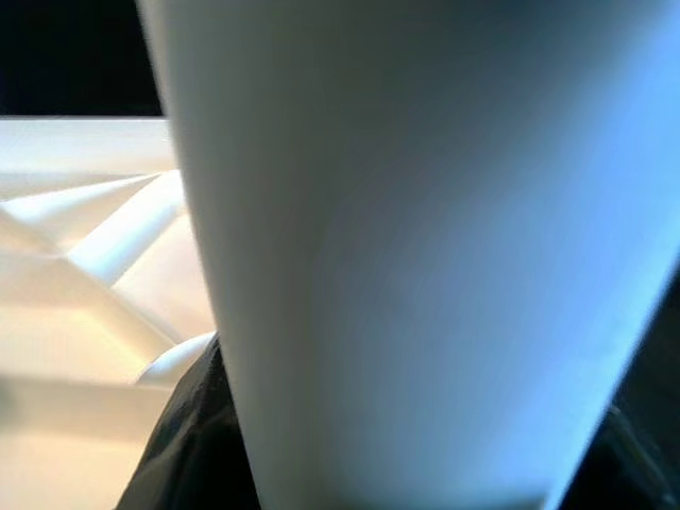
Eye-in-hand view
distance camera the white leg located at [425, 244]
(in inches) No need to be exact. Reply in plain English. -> Relative to the camera, the white leg located at [425, 244] sits at a depth of 2in.
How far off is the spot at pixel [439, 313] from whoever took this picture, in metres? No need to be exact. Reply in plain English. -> Seen from the camera, the spot at pixel [439, 313] lies at a depth of 0.05m.
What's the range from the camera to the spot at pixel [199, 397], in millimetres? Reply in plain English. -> The range from the camera to the spot at pixel [199, 397] is 62mm.
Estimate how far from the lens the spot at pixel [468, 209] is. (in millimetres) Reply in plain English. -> From the viewpoint of this photo, the spot at pixel [468, 209] is 43mm away.
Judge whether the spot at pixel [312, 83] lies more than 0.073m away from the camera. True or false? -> False
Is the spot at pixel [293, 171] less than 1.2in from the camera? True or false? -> False
